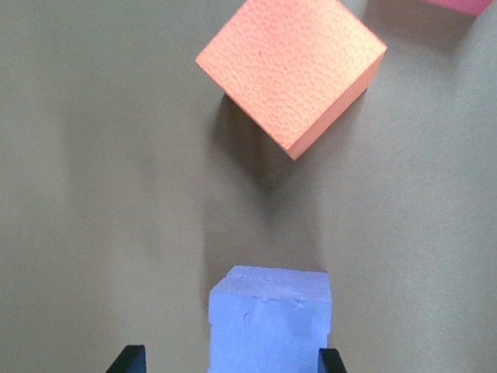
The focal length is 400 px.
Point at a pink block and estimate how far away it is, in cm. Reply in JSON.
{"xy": [293, 57], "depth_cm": 17.2}
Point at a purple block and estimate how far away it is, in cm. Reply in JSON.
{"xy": [270, 314], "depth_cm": 18.1}
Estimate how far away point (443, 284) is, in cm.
22.9
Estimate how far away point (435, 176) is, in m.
0.225
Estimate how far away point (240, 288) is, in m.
0.195
